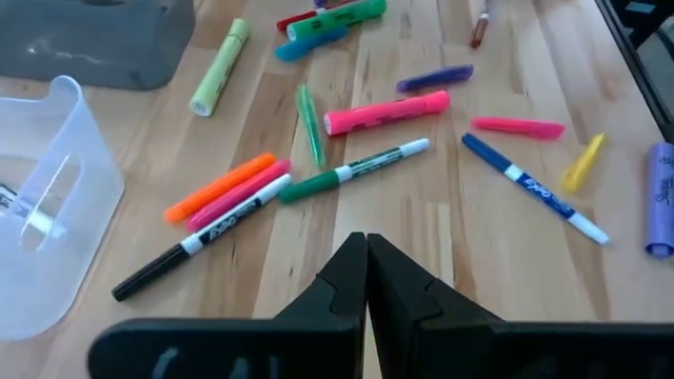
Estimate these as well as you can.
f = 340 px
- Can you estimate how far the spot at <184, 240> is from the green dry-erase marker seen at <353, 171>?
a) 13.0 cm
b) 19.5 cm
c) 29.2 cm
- a
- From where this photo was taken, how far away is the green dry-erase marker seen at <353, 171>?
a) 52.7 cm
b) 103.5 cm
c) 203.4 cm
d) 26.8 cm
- d
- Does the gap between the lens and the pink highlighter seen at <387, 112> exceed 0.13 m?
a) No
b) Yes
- b
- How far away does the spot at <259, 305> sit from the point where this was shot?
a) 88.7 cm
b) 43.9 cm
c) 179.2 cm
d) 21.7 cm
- d
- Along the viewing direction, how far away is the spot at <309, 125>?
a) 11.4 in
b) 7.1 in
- a
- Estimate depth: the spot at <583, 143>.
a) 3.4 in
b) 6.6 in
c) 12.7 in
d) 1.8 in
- c
